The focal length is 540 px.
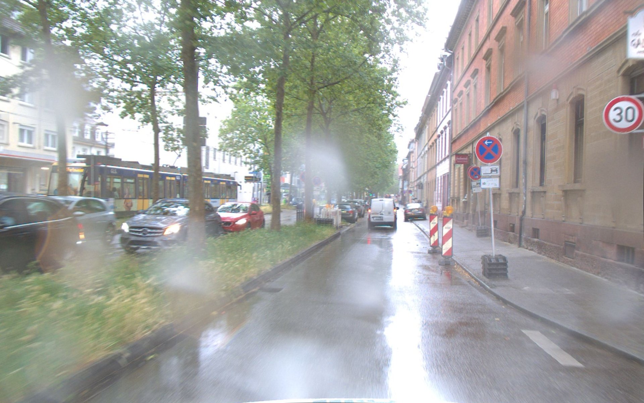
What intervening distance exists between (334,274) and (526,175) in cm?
834

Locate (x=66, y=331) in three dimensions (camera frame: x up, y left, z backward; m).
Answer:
(-1.12, 2.29, -4.75)

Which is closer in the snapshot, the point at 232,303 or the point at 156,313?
the point at 156,313

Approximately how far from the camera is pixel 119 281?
717 cm

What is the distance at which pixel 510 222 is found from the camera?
19.6 metres

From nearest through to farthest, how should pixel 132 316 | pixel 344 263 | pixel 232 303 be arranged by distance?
pixel 132 316 → pixel 232 303 → pixel 344 263

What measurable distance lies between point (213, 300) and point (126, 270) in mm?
2265

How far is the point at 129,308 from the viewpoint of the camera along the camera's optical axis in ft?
17.9

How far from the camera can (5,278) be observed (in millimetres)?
6003

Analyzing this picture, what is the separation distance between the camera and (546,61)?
912cm

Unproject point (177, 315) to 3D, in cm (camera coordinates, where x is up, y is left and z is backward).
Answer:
(-135, 181, -655)

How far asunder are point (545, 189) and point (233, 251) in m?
8.81

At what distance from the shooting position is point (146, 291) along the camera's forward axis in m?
6.62

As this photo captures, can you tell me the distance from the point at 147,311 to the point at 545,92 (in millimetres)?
7185

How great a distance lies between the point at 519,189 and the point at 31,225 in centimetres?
1469

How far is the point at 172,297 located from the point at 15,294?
5.85 ft

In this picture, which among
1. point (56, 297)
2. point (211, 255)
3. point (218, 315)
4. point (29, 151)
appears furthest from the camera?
point (29, 151)

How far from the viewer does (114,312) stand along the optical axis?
17.8 feet

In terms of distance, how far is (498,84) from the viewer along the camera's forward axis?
22725 millimetres

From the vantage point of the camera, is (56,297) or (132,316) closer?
(132,316)

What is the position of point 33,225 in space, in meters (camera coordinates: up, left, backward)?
(-0.45, 5.05, -9.33)

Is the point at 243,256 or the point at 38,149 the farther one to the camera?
the point at 38,149

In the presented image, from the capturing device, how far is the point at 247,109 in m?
52.1
